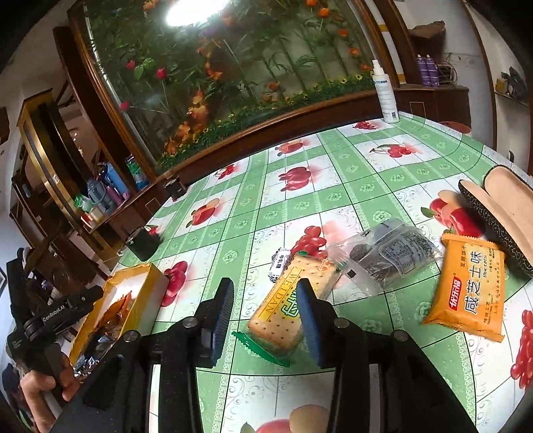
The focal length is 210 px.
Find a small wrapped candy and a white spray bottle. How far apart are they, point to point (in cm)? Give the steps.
Small wrapped candy: pixel (279, 263), depth ≈ 20.2 cm
White spray bottle: pixel (385, 93), depth ≈ 35.6 cm
Difference across the image ≈ 47.2 cm
Depth difference = 35.6 − 20.2 = 15.4 cm
Straight-line distance = √(difference across the image² + depth difference²) = √(47.2² + 15.4²) = 49.6 cm
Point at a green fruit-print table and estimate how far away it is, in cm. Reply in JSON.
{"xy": [350, 186], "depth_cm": 28.5}
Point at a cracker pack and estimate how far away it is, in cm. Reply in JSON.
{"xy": [290, 310], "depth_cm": 16.0}
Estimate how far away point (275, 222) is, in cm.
29.3
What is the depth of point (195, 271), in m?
0.289
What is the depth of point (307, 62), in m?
0.913
